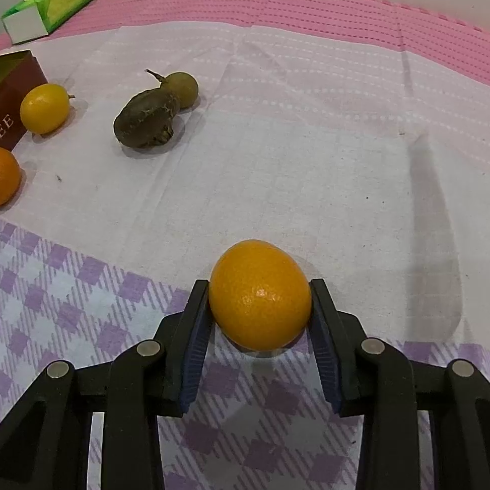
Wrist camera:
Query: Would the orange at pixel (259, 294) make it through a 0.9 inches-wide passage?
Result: nope
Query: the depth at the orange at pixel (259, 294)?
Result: about 9.8 centimetres
